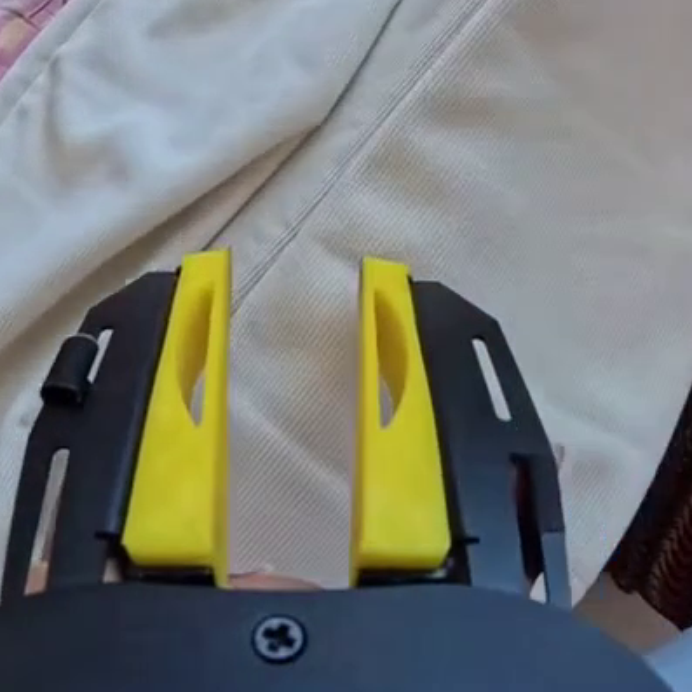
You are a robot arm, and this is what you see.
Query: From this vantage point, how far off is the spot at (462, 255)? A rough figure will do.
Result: about 21 cm
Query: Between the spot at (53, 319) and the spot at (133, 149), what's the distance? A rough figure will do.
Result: about 10 cm
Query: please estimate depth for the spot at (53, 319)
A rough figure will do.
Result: about 23 cm
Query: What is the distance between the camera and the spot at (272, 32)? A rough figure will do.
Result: about 24 cm
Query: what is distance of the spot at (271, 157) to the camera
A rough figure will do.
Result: about 23 cm
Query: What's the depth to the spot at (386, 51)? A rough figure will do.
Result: about 23 cm
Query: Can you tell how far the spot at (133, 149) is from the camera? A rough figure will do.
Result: about 24 cm
